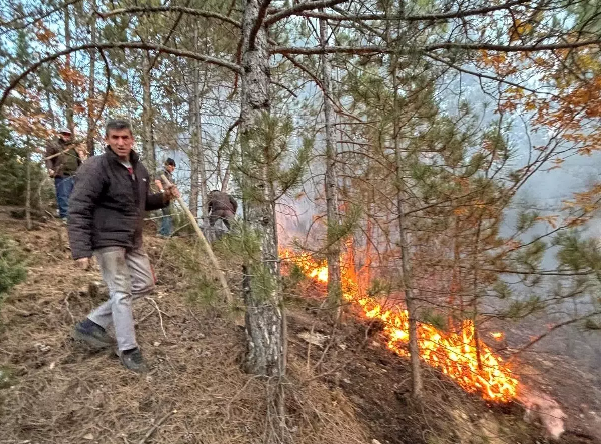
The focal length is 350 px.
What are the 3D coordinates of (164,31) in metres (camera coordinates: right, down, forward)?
(-2.10, -2.93, 5.30)

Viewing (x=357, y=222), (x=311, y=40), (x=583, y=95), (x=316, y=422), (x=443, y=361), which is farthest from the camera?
(x=311, y=40)

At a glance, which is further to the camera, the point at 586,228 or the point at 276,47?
the point at 586,228

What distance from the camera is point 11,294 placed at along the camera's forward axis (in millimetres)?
3301

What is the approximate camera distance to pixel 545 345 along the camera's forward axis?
8934mm

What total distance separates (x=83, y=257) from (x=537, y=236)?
14.3 feet

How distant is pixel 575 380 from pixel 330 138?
7198 millimetres

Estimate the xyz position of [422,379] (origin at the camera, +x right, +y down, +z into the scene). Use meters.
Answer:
(1.53, 1.97, 4.32)

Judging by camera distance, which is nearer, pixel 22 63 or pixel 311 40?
pixel 22 63

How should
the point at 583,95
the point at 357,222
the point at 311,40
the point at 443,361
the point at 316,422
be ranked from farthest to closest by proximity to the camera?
the point at 311,40 > the point at 443,361 > the point at 583,95 > the point at 316,422 > the point at 357,222

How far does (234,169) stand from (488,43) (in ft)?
7.99

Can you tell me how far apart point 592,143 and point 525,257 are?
7.59 ft

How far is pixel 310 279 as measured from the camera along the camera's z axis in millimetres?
2395

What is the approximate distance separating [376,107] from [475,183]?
4.36 feet

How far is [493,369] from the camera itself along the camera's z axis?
5170 mm

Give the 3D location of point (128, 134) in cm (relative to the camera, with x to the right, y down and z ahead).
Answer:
(-135, -68, 269)

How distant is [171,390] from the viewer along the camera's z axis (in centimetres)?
272

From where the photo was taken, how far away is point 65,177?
611cm

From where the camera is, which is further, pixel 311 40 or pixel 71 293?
pixel 311 40

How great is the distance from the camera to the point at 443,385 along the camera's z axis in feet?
14.6

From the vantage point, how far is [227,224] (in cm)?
267

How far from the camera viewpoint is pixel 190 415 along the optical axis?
2.54m

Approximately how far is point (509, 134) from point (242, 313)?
3.47 metres
